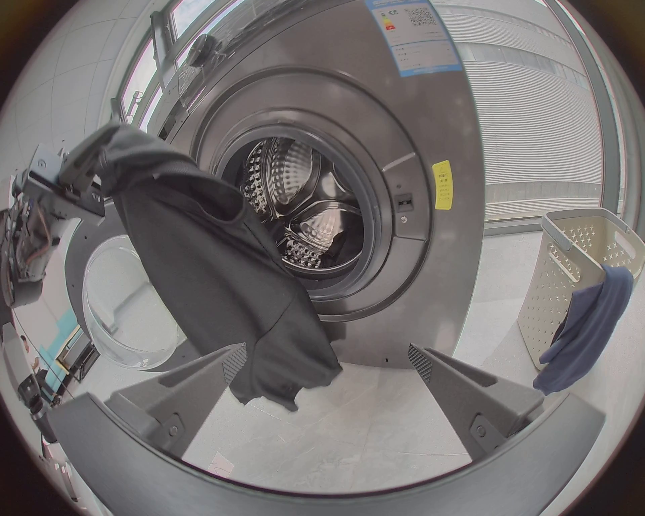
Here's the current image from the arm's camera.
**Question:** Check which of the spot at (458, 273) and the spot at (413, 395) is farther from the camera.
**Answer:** The spot at (413, 395)

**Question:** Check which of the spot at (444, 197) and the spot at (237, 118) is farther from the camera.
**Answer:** The spot at (237, 118)

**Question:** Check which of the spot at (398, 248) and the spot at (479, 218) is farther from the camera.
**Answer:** The spot at (398, 248)

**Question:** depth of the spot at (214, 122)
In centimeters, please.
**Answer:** 21.0 cm

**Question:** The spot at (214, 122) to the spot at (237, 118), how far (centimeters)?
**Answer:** 5.1 cm

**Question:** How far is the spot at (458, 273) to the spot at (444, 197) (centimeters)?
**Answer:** 11.5 cm

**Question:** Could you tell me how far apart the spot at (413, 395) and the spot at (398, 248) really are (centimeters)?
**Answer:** 41.3 cm

